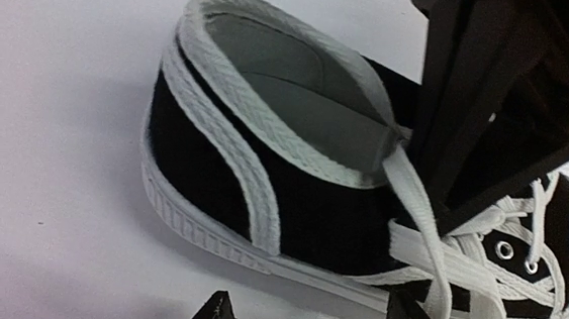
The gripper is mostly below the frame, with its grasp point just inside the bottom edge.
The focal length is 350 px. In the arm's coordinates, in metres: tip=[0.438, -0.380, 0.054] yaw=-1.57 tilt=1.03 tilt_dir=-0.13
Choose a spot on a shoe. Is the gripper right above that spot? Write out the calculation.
Shoe: pixel (277, 167)
Spot straight below the gripper: (290, 315)
Offset right in the picture ≈ -0.015 m
Offset up in the picture ≈ 0.034 m
Picture right, in the arm's axes = (cos(yaw), sin(yaw)) = (cos(-1.57), sin(-1.57)) = (0.001, -1.000)
Picture up, in the arm's axes = (-sin(yaw), cos(yaw)) = (1.000, 0.001)
Move = offset right × picture right + offset up × picture up = -0.015 × (0.001, -1.000) + 0.034 × (1.000, 0.001) = (0.034, 0.015) m
New position = tip + move = (0.438, -0.380) + (0.034, 0.015) = (0.472, -0.365) m
Distance to move = √(0.034² + 0.015²) = 0.037 m
Lined up (within 0.02 m)? 0.037 ≥ 0.02, so no
